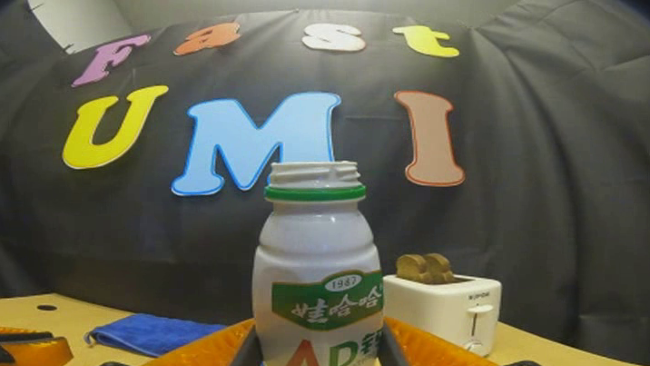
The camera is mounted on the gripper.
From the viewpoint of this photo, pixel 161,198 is 19 inches away.
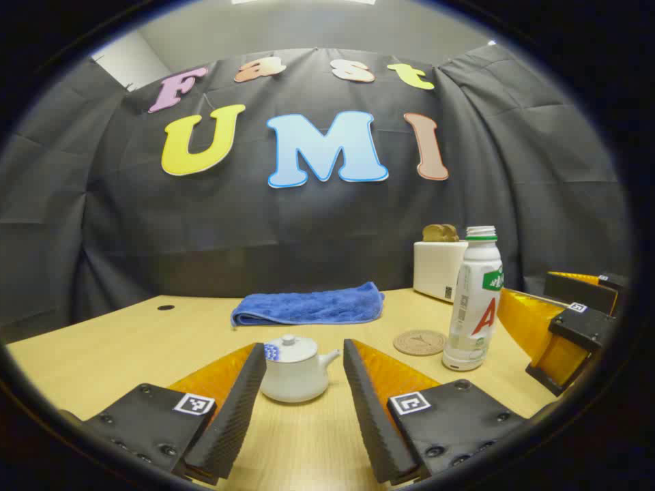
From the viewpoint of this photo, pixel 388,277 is 29 inches away.
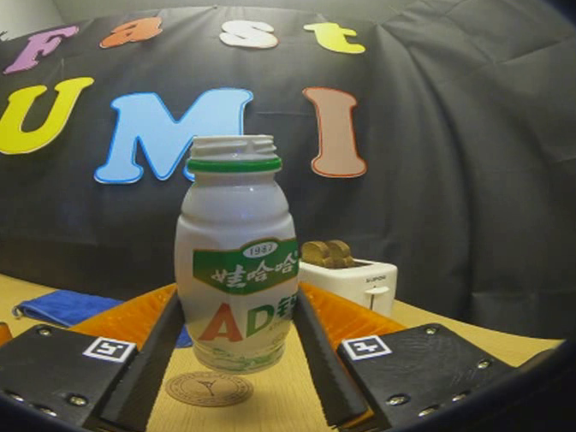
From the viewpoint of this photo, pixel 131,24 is 16 inches away.
